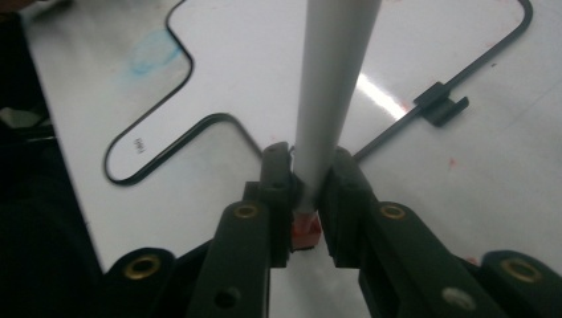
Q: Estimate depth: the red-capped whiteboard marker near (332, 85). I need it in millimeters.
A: The depth is 61 mm.
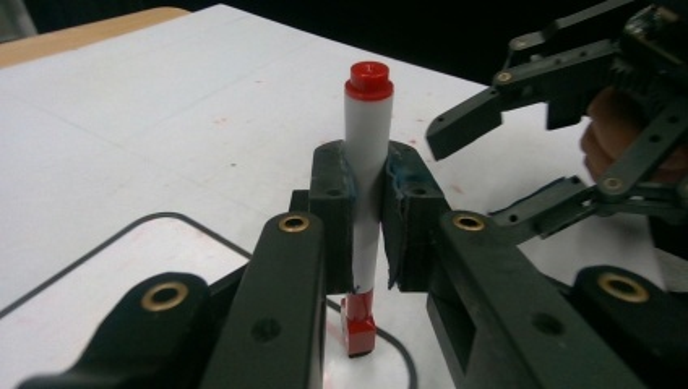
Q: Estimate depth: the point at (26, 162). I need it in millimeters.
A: The depth is 213 mm.
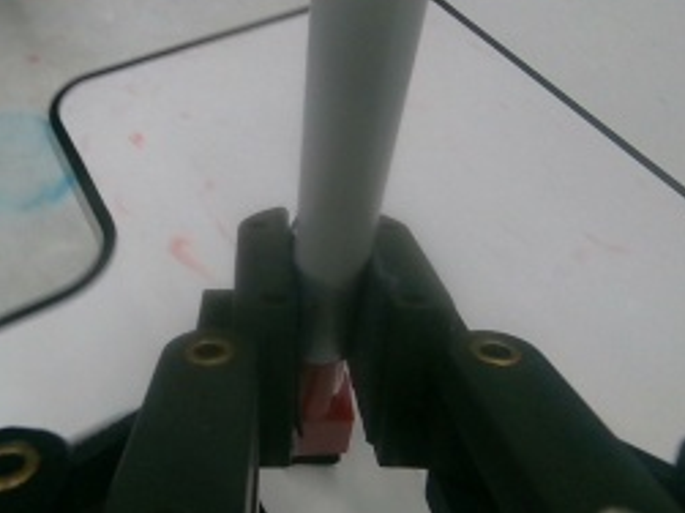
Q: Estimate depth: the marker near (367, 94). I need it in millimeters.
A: The depth is 64 mm.
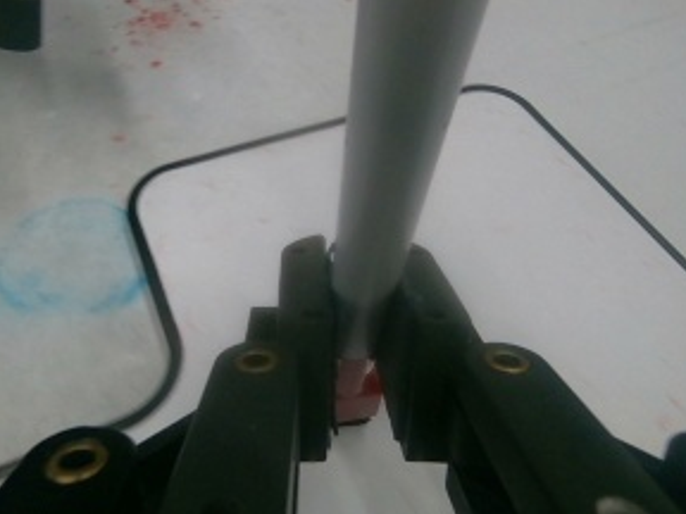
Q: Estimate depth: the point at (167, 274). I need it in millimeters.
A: The depth is 151 mm.
